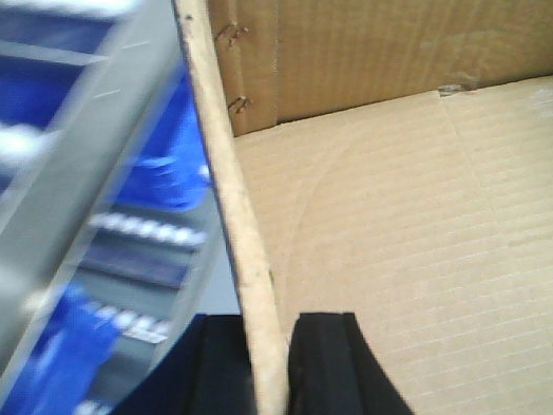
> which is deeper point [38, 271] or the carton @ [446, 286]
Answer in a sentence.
Checking point [38, 271] against the carton @ [446, 286], the farther from the camera turns out to be point [38, 271].
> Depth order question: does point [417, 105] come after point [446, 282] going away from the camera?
yes
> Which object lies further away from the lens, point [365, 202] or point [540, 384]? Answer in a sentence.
For point [365, 202] versus point [540, 384], the deeper object is point [365, 202].
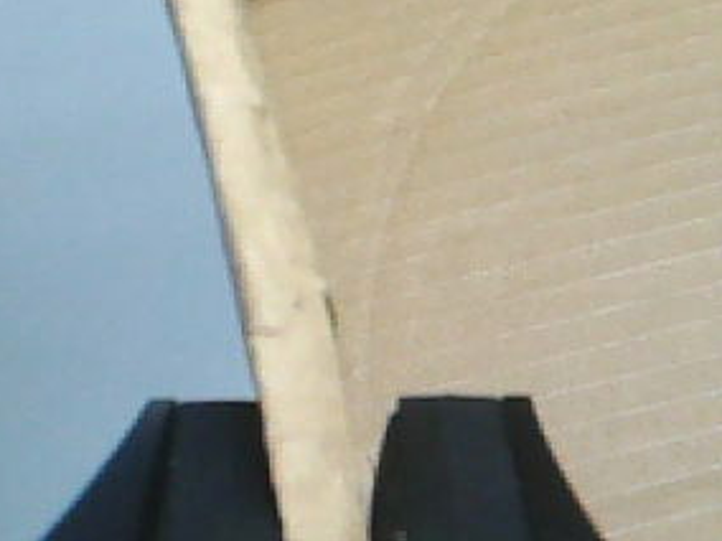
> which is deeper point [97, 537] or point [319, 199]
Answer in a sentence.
Checking point [97, 537] against point [319, 199], the farther from the camera turns out to be point [319, 199].
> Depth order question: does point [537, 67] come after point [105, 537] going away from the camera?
yes
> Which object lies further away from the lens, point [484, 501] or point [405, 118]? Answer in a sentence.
For point [484, 501] versus point [405, 118], the deeper object is point [405, 118].
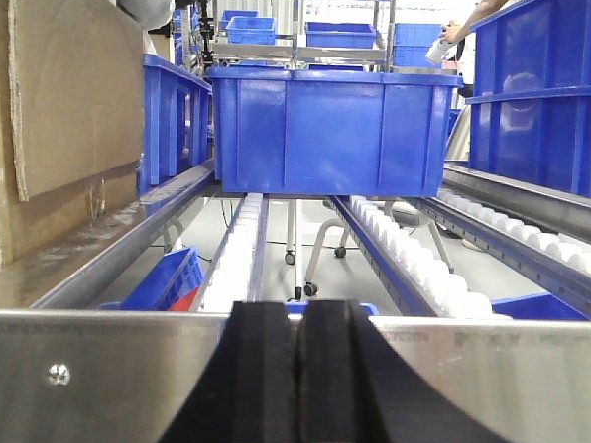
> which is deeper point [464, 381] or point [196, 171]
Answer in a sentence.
Checking point [464, 381] against point [196, 171], the farther from the camera turns out to be point [196, 171].
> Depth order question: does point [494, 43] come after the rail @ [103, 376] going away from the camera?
yes
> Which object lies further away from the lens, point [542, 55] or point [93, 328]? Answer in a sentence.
For point [542, 55] versus point [93, 328], the deeper object is point [542, 55].
